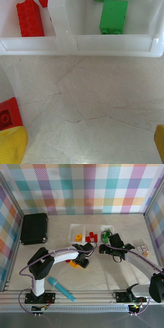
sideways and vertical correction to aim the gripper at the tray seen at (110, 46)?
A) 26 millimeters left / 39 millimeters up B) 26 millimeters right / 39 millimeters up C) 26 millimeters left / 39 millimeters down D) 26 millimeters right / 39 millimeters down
B
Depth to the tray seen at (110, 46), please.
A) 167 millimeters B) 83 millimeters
A
